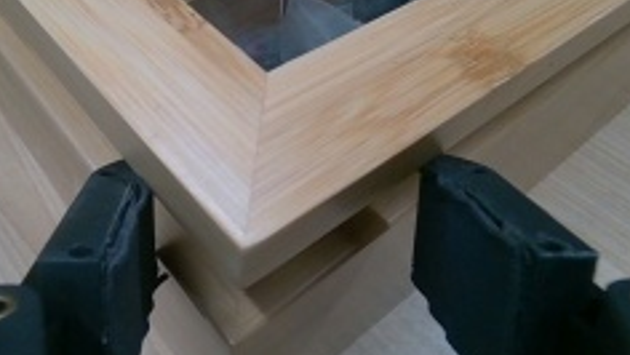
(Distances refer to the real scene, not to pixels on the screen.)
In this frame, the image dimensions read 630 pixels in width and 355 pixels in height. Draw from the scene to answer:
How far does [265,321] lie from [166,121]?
33 mm

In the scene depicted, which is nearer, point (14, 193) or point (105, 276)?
point (105, 276)

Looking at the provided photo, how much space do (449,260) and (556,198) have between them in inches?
5.58

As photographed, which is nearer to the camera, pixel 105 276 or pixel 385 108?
pixel 105 276

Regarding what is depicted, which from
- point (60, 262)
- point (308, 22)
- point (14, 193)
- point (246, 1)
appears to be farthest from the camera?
point (14, 193)

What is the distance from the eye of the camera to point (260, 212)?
7.6cm

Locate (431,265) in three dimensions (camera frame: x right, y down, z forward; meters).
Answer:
(0.017, 0.013, 0.093)

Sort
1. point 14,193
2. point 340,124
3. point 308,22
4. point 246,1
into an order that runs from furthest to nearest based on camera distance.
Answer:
point 14,193, point 246,1, point 308,22, point 340,124

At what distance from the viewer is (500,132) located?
4.76 inches

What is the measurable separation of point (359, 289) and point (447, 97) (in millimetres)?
45

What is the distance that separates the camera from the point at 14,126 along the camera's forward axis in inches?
7.91

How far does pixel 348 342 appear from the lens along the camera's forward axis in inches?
6.71

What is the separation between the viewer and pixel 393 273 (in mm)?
138

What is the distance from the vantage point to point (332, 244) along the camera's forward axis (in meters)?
0.09

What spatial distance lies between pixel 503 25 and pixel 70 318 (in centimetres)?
8.3

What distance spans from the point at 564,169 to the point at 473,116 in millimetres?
141

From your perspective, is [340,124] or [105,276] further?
[340,124]

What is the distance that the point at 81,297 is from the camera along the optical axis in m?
0.07

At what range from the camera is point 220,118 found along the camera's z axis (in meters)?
0.08

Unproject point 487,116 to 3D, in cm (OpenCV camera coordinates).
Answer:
(2.8, -1.0, 10.0)

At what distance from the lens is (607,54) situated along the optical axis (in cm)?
15.7

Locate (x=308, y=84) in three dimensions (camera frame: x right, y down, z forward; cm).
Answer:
(-0.1, -1.4, 9.0)

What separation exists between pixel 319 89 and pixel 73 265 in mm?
45
